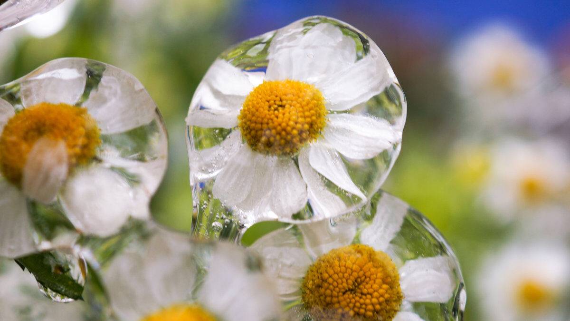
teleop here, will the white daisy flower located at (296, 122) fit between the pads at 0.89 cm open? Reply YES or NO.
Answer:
NO
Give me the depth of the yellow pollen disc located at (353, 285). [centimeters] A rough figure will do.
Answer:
7
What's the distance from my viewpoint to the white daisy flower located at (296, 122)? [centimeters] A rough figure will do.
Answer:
7
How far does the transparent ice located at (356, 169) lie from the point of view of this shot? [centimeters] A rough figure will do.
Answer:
7
